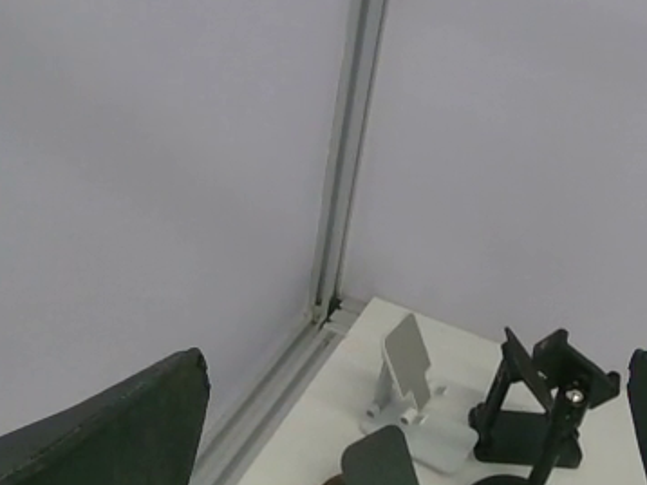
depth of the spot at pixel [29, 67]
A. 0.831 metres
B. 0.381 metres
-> B.
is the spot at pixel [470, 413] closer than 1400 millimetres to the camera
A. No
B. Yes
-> B.
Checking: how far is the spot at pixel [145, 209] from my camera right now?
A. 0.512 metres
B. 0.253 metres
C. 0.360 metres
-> A.
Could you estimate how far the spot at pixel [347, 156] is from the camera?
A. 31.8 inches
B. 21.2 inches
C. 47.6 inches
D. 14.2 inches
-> A.
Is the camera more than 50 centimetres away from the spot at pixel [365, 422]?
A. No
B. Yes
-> B.
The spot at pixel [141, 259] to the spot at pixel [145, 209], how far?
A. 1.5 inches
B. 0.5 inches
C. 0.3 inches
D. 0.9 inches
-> A.
